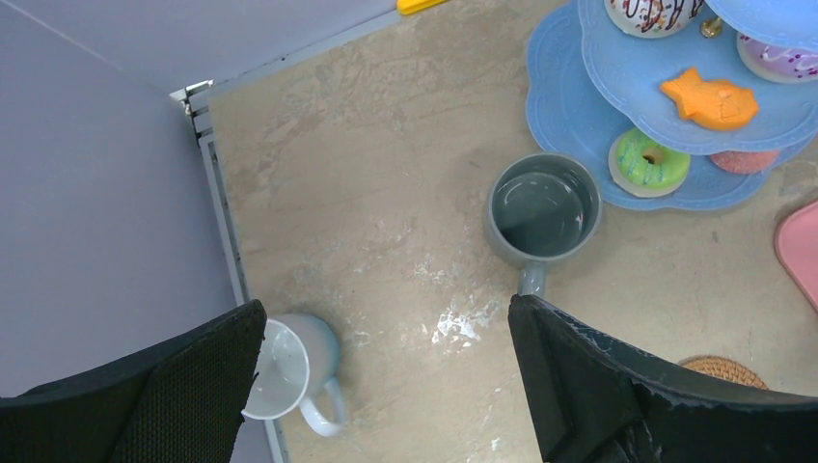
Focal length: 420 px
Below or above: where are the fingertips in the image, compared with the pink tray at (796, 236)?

below

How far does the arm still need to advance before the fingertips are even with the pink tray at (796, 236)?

6.6 inches

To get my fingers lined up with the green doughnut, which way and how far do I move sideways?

right: 8.7 inches

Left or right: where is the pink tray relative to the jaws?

right

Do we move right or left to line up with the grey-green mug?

right

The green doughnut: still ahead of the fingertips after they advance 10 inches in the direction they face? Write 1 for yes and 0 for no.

0

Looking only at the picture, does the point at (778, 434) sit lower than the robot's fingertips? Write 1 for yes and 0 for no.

1

